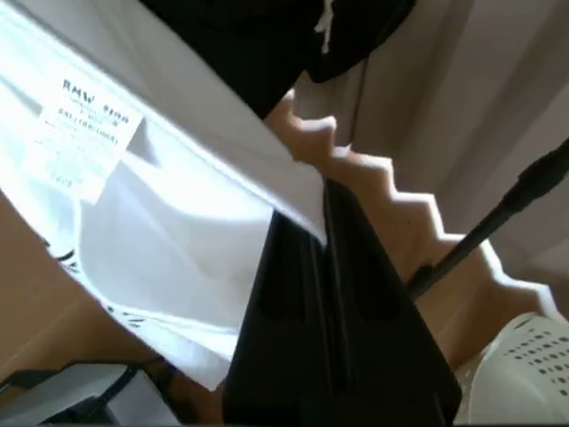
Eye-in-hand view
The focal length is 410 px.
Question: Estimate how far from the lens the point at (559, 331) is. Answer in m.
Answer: 0.882 meters

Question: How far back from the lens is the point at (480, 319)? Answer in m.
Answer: 1.182 meters

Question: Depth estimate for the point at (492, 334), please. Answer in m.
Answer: 1.163 meters

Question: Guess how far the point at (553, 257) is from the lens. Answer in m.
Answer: 1.098 meters

